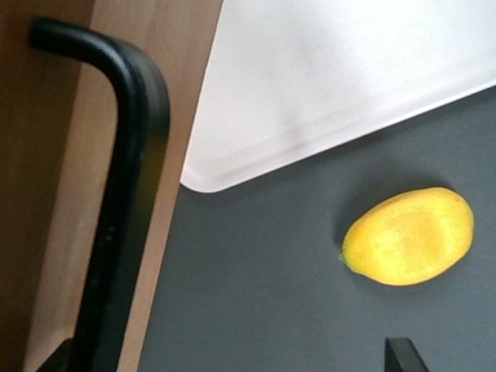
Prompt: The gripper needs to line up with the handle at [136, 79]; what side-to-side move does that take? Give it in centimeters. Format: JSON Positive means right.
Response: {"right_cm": -1.6}

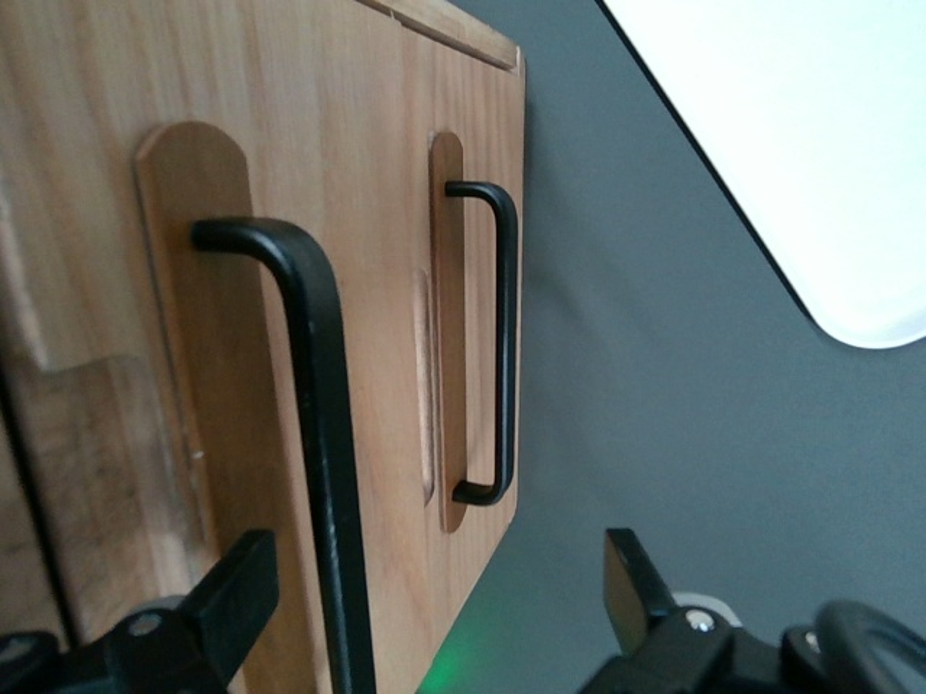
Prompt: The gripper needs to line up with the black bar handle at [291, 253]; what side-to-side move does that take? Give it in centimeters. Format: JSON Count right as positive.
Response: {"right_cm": -2.7}

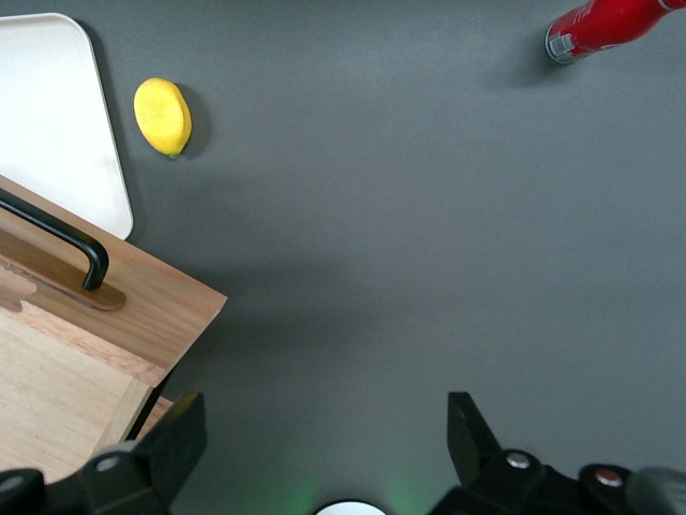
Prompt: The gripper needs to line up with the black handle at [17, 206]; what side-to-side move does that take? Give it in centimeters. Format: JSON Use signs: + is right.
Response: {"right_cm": -18.7}

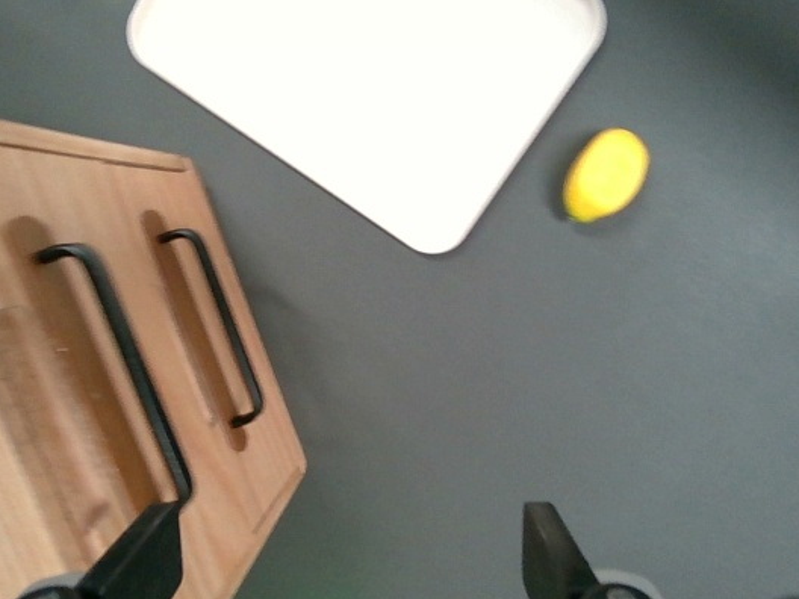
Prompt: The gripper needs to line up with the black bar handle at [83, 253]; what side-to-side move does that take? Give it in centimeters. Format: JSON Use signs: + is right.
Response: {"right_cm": -15.3}

